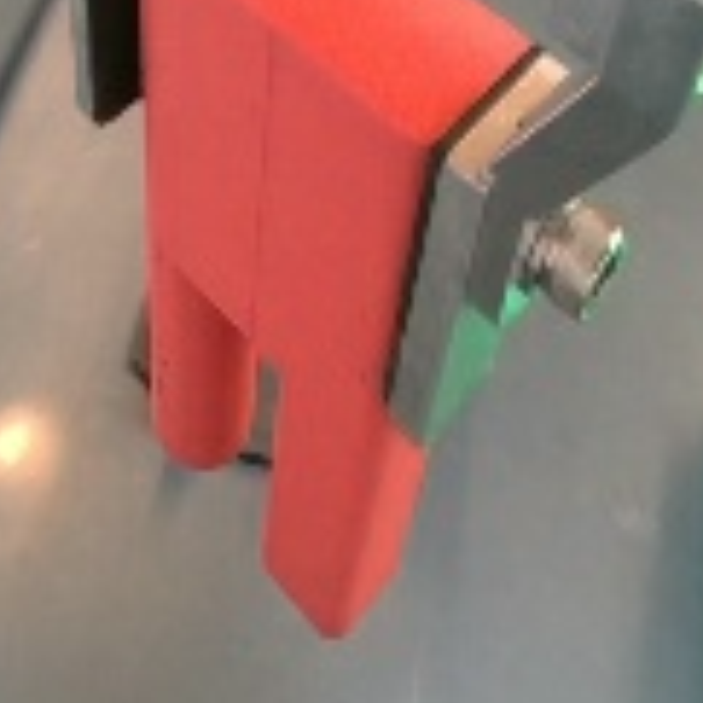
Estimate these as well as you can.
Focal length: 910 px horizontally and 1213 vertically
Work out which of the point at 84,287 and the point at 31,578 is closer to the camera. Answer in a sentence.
Of the point at 84,287 and the point at 31,578, the shallower in depth is the point at 31,578.
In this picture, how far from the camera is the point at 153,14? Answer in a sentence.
The point at 153,14 lies at roughly 14.4 cm from the camera.
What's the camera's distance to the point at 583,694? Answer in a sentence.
In this image, the depth of the point at 583,694 is roughly 35.0 cm.
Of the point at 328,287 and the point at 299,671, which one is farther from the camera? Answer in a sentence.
Seen from the camera, of the point at 299,671 and the point at 328,287 the further one is the point at 299,671.
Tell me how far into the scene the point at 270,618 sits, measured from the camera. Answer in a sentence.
Relative to the camera, the point at 270,618 sits at a depth of 34.9 cm.
